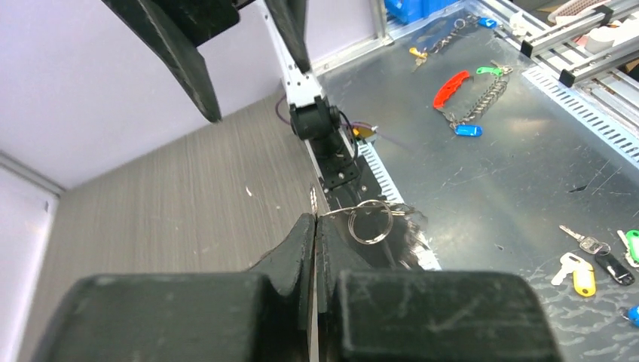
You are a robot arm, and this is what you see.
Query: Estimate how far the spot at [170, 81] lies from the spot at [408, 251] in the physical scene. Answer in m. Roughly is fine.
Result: 0.68 m
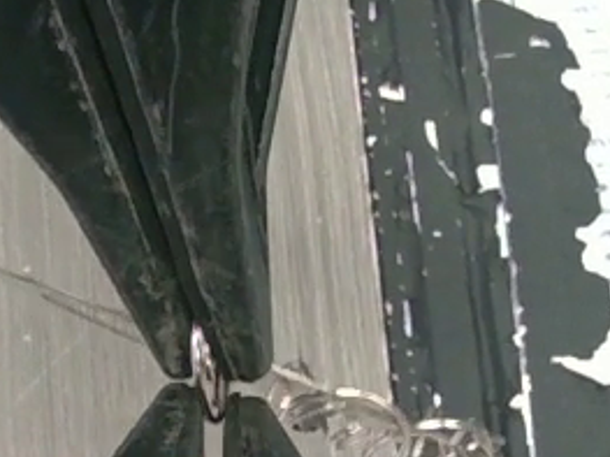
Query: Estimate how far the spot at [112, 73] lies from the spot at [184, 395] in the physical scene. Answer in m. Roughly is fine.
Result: 0.05 m
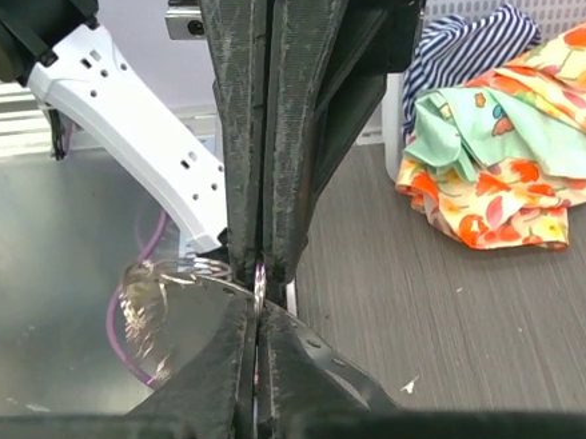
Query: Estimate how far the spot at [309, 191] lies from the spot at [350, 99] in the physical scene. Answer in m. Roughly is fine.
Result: 0.04 m
